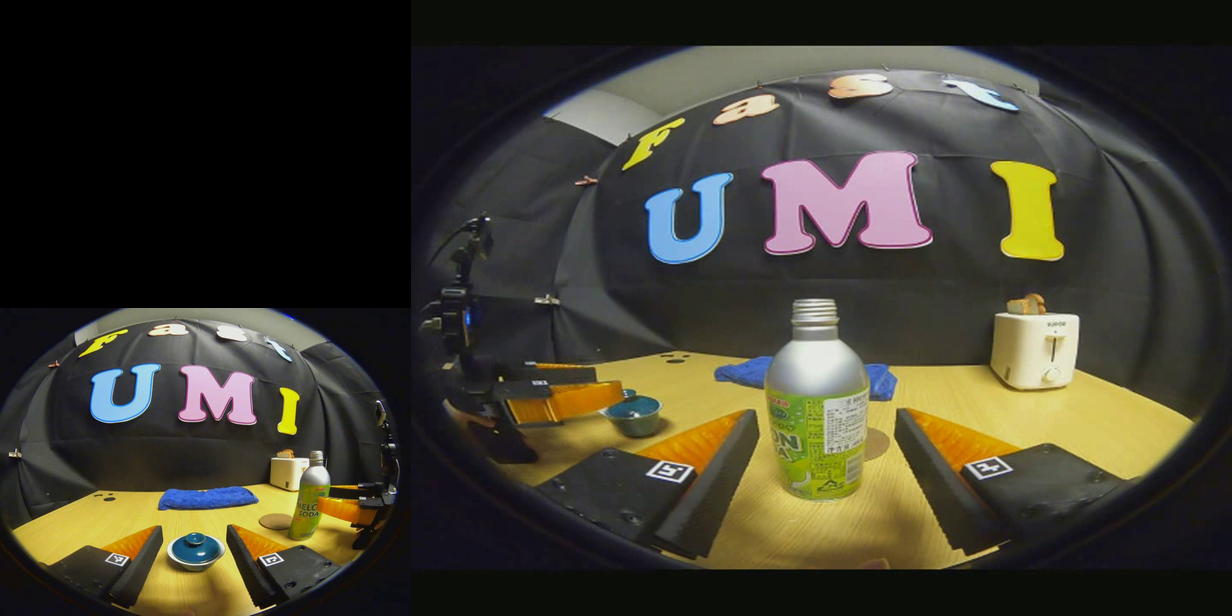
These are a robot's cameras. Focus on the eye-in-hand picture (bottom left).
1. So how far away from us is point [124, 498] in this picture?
Point [124, 498] sits about 45.3 cm away.
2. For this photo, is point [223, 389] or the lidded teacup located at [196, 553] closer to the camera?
That would be the lidded teacup located at [196, 553].
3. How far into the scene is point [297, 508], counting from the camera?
Point [297, 508] sits about 18.2 cm away.
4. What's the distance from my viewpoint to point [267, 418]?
Roughly 56.1 cm from the viewpoint.
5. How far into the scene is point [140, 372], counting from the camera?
Point [140, 372] sits about 43.2 cm away.
